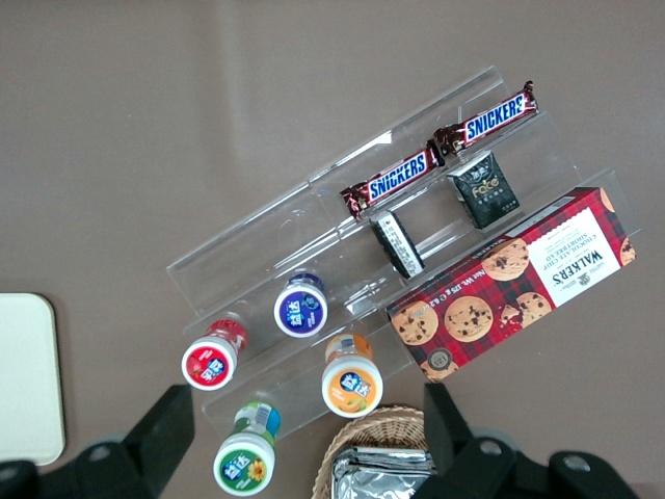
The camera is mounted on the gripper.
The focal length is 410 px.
What distance is pixel column 136, row 365 from the camera at in cm? Just the number.
Answer: 60.2
How far from pixel column 232, row 358 is pixel column 158, row 178 in cm? Just the number.
Answer: 28.9
Tell me the distance from the viewpoint to pixel column 144, row 387. Use cm. Just the number.
Answer: 60.8
What's the spatial distance between pixel column 144, row 387 and pixel column 352, row 151 in cm? Just the number.
Answer: 45.6
